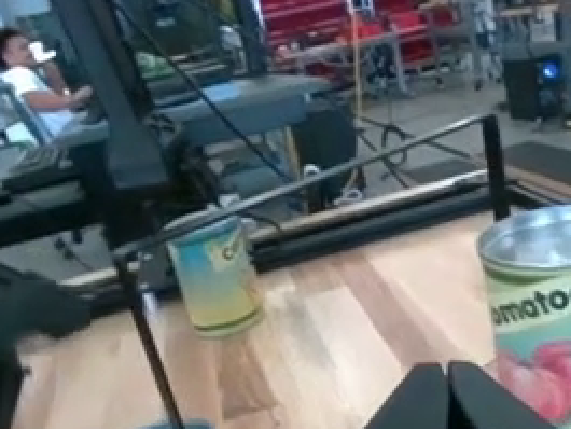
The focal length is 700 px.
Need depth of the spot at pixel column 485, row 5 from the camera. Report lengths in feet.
15.5

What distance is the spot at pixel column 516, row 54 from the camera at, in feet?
15.6

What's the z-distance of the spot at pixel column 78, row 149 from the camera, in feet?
3.9

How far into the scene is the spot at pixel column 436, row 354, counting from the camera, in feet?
1.6

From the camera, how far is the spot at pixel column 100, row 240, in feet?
4.0

